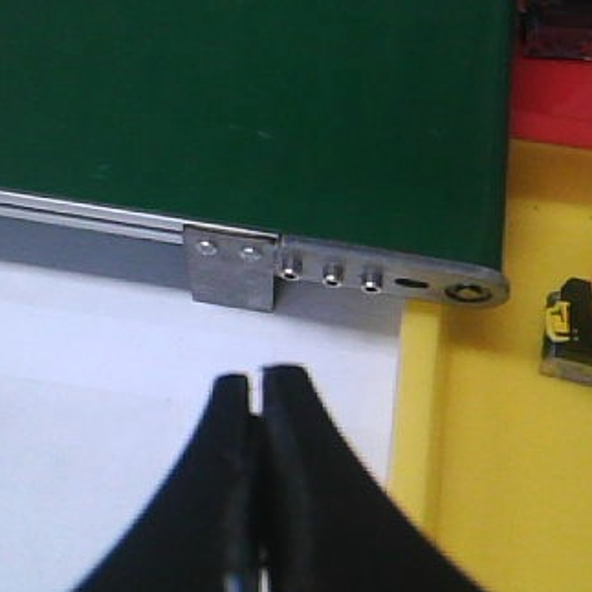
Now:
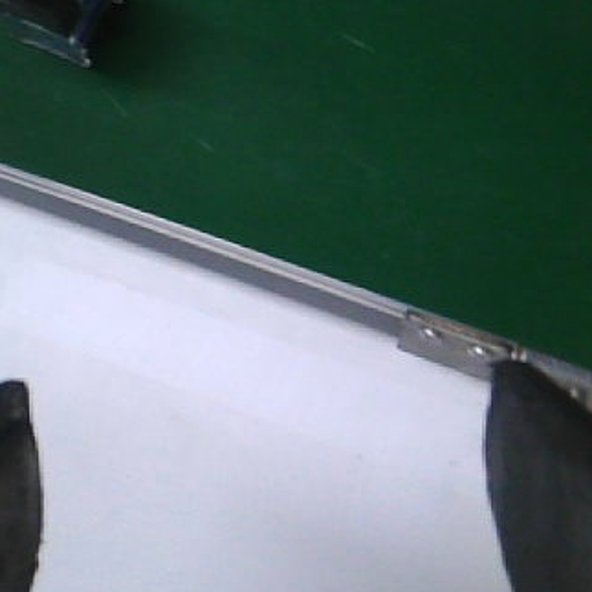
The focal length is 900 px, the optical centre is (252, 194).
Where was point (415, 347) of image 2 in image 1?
[206, 288]
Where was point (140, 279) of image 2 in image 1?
out of view
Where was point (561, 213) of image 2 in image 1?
[301, 128]
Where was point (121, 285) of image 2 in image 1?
out of view
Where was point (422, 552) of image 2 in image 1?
hidden
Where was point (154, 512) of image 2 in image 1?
out of view
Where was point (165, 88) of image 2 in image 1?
out of view
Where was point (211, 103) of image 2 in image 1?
out of view
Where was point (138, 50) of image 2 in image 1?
out of view
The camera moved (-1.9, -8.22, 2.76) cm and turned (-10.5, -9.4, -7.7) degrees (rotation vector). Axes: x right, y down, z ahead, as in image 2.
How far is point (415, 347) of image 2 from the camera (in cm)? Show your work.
In image 1: (206, 288)
Lens distortion: small
Corrected for the turn = (206, 288) rotated by (10.5, 9.4, 7.7) degrees = (353, 126)
Disparity in y = 126 − 347 = -221 px
Pixels from centre = 126 − 194 = -68 px
Depth = (focal length × move down − pixels from centre × move ahead) / disparity = (900 × (-8.22) − (-68) × 2.76) / (-221) = (-7398 − (-187.68)) / (-221) = -7210.32 / (-221) = 32.6 cm
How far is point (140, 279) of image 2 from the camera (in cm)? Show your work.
In image 1: out of view, so can't triangulate
Estimated depth ≈ 36.1 cm
